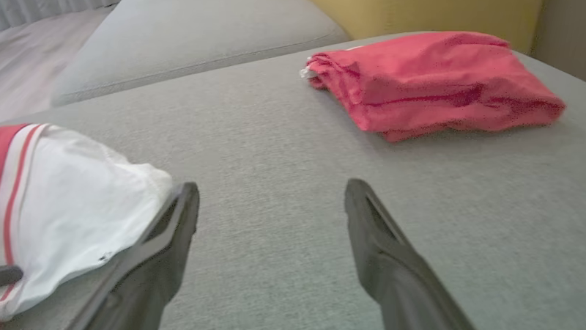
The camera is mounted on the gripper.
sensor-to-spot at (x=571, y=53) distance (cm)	61.2
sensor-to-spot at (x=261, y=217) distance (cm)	21.8
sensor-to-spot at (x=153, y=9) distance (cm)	81.2
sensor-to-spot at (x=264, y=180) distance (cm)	24.1
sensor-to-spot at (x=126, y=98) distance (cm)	39.0
